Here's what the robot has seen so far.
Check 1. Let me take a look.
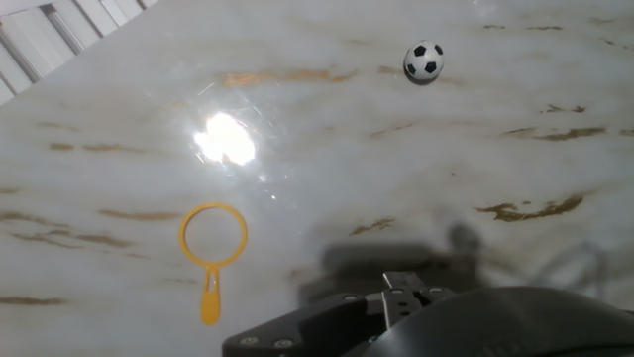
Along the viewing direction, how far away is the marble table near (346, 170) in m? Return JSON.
{"answer_m": 0.425}

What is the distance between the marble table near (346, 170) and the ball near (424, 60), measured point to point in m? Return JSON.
{"answer_m": 0.121}

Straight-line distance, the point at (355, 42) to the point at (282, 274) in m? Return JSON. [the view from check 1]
{"answer_m": 0.230}

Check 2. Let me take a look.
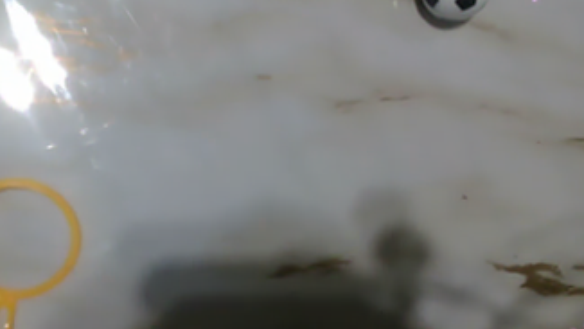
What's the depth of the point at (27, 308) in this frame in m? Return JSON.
{"answer_m": 0.392}

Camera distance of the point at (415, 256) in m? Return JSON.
{"answer_m": 0.439}

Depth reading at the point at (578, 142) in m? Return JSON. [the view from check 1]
{"answer_m": 0.449}

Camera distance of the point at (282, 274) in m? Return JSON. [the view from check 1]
{"answer_m": 0.418}

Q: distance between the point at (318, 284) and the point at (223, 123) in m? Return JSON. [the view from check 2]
{"answer_m": 0.099}

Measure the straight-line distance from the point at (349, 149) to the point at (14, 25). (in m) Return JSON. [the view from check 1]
{"answer_m": 0.321}

